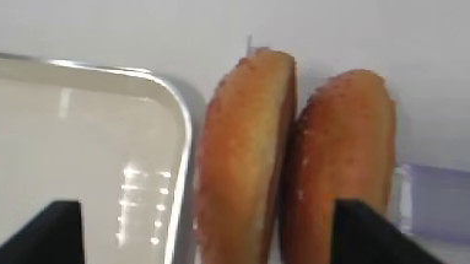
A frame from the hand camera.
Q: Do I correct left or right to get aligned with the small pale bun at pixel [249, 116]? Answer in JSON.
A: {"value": "right"}
